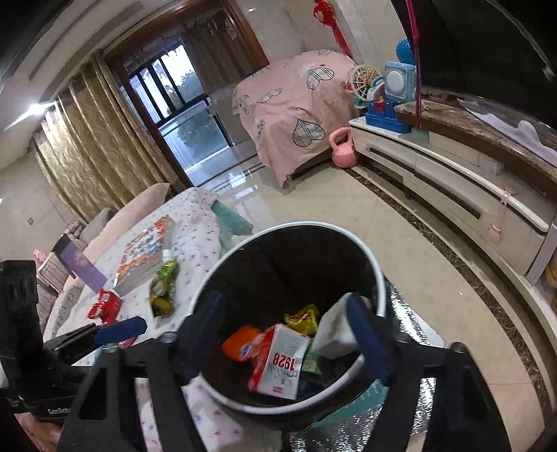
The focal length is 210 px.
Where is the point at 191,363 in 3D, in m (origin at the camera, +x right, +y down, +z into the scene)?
(-0.037, 0.050, 0.070)

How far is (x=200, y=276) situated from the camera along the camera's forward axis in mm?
301

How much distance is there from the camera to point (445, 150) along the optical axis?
55.1 centimetres

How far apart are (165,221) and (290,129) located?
102.3 centimetres

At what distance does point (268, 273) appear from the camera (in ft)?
0.950

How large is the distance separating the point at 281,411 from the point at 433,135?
0.860 meters

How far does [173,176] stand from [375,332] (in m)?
2.456

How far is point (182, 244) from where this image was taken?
0.388m

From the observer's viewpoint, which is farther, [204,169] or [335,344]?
[204,169]

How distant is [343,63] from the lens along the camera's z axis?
3.232 ft

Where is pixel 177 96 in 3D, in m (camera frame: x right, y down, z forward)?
(-1.784, -2.402, 2.693)

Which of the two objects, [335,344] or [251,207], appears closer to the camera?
[335,344]

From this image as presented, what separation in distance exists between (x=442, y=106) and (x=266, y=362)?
0.942 metres

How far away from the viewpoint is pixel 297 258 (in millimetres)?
270

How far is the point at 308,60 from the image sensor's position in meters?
1.143

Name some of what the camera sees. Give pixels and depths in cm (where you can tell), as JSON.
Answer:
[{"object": "round bin", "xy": [378, 278], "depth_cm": 15.4}, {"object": "crumpled yellow wrapper", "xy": [303, 318]}, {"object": "floor", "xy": [240, 177], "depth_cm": 199.9}, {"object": "big window", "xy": [188, 115]}, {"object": "red-and-white carton", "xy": [279, 365], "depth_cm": 20.5}]

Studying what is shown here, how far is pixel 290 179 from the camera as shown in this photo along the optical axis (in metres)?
1.415

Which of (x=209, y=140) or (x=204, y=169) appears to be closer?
(x=204, y=169)
